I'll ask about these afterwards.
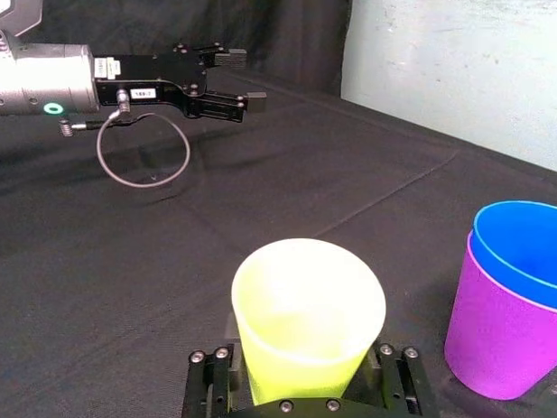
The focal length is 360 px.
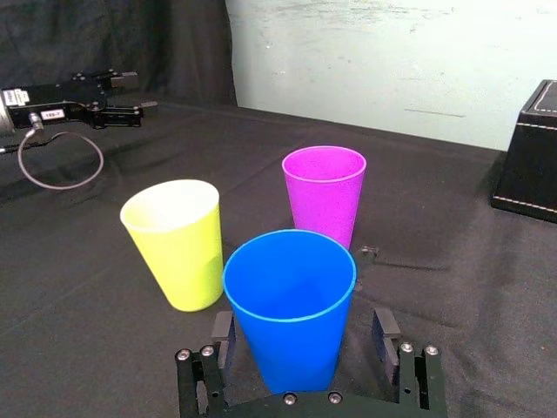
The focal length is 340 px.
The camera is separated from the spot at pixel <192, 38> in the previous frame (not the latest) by seventy-four centimetres.
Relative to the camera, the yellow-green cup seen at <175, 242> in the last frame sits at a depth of twenty centimetres.
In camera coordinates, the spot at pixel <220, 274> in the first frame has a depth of twenty-seven centimetres.
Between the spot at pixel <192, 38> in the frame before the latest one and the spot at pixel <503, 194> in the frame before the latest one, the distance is sixty-six centimetres.
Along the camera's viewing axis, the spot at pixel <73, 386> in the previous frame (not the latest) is twenty centimetres out.
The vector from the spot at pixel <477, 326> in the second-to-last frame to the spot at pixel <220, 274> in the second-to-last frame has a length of seventeen centimetres.
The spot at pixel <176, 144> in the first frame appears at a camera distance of forty-six centimetres.
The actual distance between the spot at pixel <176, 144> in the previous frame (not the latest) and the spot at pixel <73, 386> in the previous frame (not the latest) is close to thirty-two centimetres.
